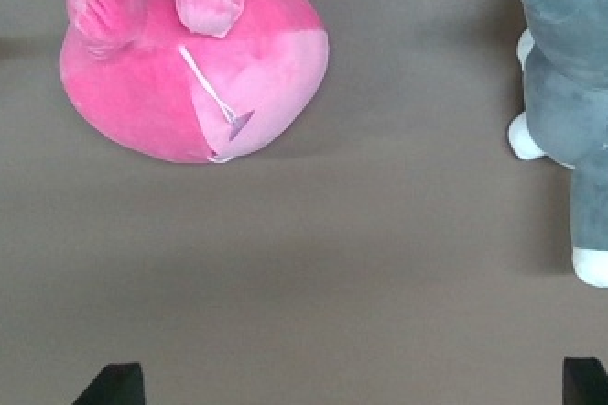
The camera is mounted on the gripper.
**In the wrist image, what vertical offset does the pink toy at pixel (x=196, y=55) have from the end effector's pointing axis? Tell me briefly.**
Just 6.3cm up.

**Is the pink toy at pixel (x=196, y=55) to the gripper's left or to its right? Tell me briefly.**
Pretty sure it's left.

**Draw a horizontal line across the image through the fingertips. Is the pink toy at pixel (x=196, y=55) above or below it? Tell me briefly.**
The pink toy at pixel (x=196, y=55) appears above the fingertips in the image.

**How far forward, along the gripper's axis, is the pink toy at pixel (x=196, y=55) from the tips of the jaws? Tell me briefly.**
29.8cm ahead.

